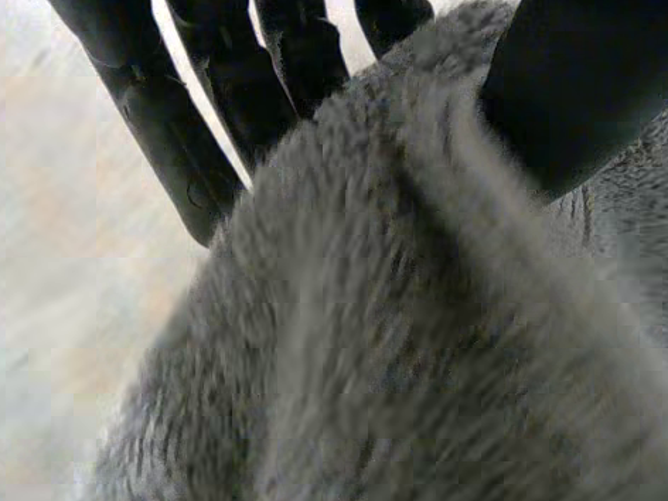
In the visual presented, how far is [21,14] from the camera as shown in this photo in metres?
0.624

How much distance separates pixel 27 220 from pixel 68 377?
0.541 ft

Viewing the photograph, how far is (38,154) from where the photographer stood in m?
0.593

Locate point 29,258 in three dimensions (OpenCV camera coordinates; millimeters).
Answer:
(-303, 8, 572)

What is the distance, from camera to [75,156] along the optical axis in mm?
595

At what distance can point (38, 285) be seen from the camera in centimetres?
56.7

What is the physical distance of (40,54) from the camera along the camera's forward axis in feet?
2.022

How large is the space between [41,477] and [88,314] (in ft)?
0.501

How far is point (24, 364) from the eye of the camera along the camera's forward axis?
1.809ft

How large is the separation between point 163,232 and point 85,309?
0.345 ft

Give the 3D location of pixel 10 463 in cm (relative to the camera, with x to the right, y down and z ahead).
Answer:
(-29.8, 19.7, 53.3)

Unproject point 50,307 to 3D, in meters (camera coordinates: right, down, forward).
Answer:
(-0.278, 0.056, 0.563)

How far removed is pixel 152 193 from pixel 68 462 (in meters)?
0.270

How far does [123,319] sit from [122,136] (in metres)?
0.194

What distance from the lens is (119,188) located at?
0.590 meters

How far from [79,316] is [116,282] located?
0.047m

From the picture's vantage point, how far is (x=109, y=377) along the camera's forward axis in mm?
552

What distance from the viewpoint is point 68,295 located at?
566 millimetres
